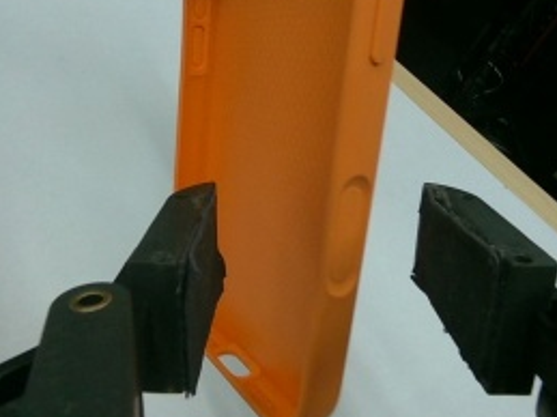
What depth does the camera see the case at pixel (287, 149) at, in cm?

Close to 12.6 centimetres.

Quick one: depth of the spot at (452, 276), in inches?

That's 3.4 inches.

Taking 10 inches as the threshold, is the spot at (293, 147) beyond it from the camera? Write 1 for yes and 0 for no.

0

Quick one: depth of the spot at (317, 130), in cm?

The spot at (317, 130) sits about 11.6 centimetres away.

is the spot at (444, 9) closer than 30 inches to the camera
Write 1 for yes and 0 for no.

0

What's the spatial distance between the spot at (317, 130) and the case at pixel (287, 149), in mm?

The distance is about 12 millimetres.

